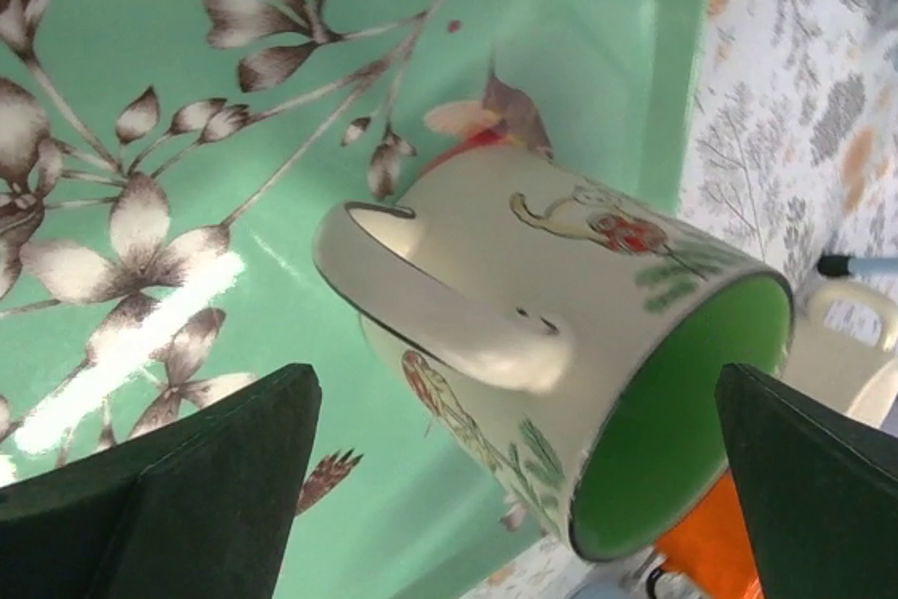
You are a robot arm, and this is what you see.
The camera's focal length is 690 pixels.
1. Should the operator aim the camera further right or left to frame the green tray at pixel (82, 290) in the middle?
Left.
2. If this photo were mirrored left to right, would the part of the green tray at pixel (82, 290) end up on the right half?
Yes.
